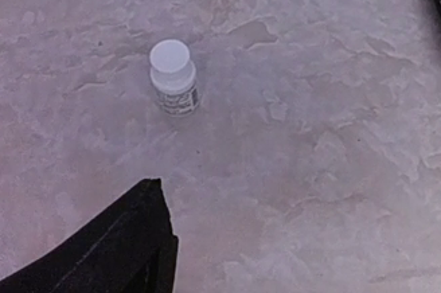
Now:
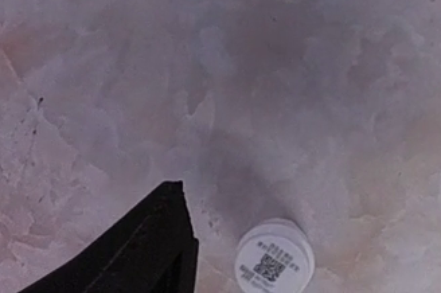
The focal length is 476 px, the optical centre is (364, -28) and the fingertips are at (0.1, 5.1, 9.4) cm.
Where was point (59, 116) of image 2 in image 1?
out of view
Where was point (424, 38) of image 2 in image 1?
[196, 178]
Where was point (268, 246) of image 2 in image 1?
out of view
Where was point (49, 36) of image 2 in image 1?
out of view
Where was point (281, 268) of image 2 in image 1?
out of view
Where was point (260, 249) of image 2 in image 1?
out of view
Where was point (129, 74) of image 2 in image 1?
[17, 229]
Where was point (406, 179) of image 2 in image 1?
[201, 271]
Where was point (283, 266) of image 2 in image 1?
out of view
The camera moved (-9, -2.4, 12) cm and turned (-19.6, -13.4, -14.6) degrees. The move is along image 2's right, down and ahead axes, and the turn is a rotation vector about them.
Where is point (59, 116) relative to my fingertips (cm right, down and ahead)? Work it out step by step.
Same point in image 1: out of view, so can't triangulate
Depth by eye ≈ 18.4 cm
Right of the camera ≈ -14.3 cm
Down from the camera ≈ 6.7 cm
From the fingertips = (right, down, depth) - fingertips = (-14.3, 6.7, 18.4) - (0.1, 5.1, 9.4) = (-14.4, 1.6, 9.0) cm
If I closed now, would that point be between the fingertips? no
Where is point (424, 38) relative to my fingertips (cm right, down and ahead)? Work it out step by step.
Same point in image 1: (196, 178)
Lens distortion: too large to triangulate
Depth by eye ≈ 22.8 cm
Right of the camera = (x - centre x) * depth / focal length = (424 - 364) * 22.8 / 476 = 2.9 cm
Down from the camera = (y - centre y) * depth / focal length = (38 - (-28)) * 22.8 / 476 = 3.2 cm
From the fingertips = (right, down, depth) - fingertips = (2.9, 3.2, 22.8) - (0.1, 5.1, 9.4) = (2.8, -1.9, 13.4) cm
If I closed now, would that point be between the fingertips? no
